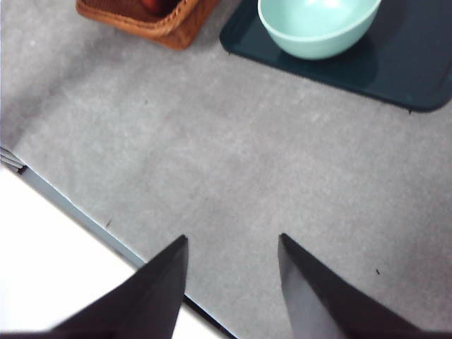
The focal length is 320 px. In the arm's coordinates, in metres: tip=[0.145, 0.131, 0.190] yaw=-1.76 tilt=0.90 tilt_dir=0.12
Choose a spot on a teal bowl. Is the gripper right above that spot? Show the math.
Teal bowl: pixel (314, 30)
Going straight down, the gripper lands at: (304, 292)
Gap right in the picture ≈ 0.041 m
Gap up in the picture ≈ 0.279 m
Picture right, in the arm's axes = (cos(yaw), sin(yaw)) = (cos(-1.76), sin(-1.76)) = (-0.188, -0.982)
Picture up, in the arm's axes = (-sin(yaw), cos(yaw)) = (0.982, -0.188)
Move = gap right × picture right + gap up × picture up = 0.041 × (-0.188, -0.982) + 0.279 × (0.982, -0.188) = (0.266, -0.093) m
Goal = tip + move = (0.145, 0.131) + (0.266, -0.093) = (0.411, 0.038) m
Distance to move = √(0.266² + (-0.093)²) = 0.282 m
Lined up (within 0.02 m)? 0.282 ≥ 0.02, so no
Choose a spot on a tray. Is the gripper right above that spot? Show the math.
Tray: pixel (399, 65)
Going straight down, the gripper lands at: (304, 292)
Gap right in the picture ≈ 0.114 m
Gap up in the picture ≈ 0.206 m
Picture right, in the arm's axes = (cos(yaw), sin(yaw)) = (cos(-1.76), sin(-1.76)) = (-0.188, -0.982)
Picture up, in the arm's axes = (-sin(yaw), cos(yaw)) = (0.982, -0.188)
Move = gap right × picture right + gap up × picture up = 0.114 × (-0.188, -0.982) + 0.206 × (0.982, -0.188) = (0.181, -0.151) m
Goal = tip + move = (0.145, 0.131) + (0.181, -0.151) = (0.326, -0.020) m
Distance to move = √(0.181² + (-0.151)²) = 0.236 m
Lined up (within 0.02 m)? 0.236 ≥ 0.02, so no
